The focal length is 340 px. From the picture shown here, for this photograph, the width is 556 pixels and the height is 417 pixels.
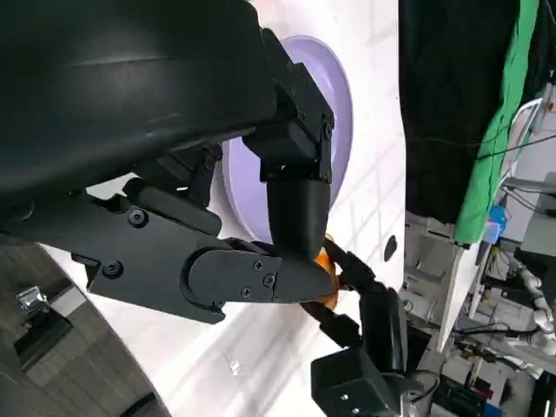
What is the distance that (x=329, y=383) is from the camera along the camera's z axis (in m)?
0.264

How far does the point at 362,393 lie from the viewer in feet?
0.859

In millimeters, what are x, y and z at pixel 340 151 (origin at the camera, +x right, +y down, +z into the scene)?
(68, -68, 398)

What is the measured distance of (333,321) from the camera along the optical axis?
36.2cm

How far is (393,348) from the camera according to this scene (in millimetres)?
309

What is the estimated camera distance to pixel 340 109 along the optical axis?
14.74 inches

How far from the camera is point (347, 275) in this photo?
34.5cm

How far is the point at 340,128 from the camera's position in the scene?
385 mm

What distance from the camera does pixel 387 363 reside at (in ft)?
1.000

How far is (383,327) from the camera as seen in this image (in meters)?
0.315
